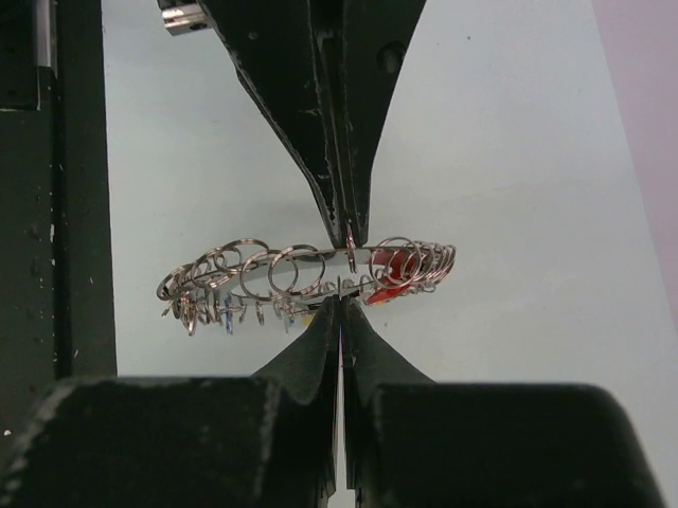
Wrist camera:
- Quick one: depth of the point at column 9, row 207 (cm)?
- I'd say 33.2 centimeters.
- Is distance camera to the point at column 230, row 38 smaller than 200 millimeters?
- Yes
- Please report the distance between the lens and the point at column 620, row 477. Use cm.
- It's roughly 3.0 centimeters from the lens.
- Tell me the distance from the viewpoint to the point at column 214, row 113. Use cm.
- Roughly 41.1 centimeters from the viewpoint.
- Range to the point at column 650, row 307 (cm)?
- 56.6 centimeters or so.
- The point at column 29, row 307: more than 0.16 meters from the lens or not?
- Yes
